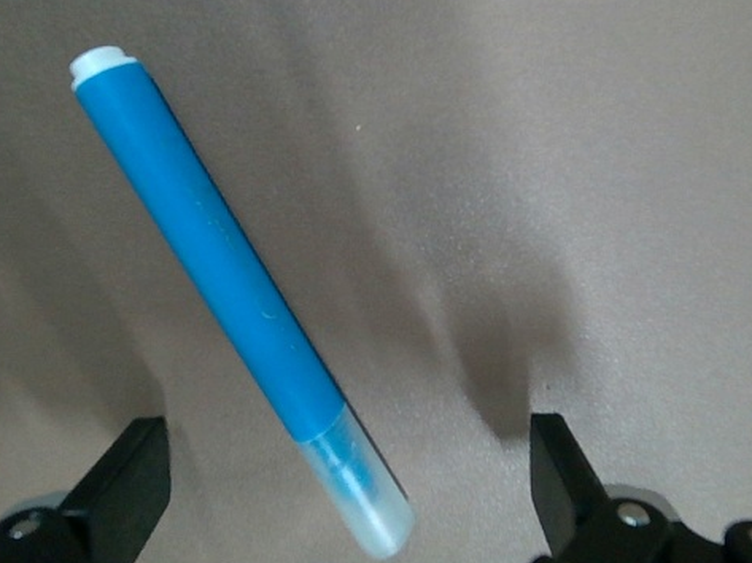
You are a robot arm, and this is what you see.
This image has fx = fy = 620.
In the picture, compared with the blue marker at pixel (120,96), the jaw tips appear lower.
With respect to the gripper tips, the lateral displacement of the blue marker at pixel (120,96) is 4.7cm to the left.
